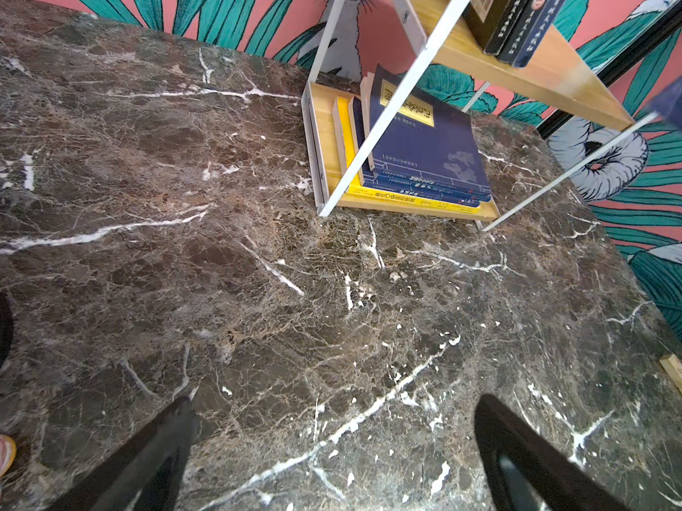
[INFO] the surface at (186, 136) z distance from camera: 33.2 centimetres.
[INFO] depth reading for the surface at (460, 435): 30.9 centimetres.
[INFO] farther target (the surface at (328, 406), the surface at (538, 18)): The surface at (328, 406).
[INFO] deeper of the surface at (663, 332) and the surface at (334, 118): The surface at (663, 332).
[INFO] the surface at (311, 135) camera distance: 41.2 centimetres.
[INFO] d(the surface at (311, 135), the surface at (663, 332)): 73.2 centimetres.
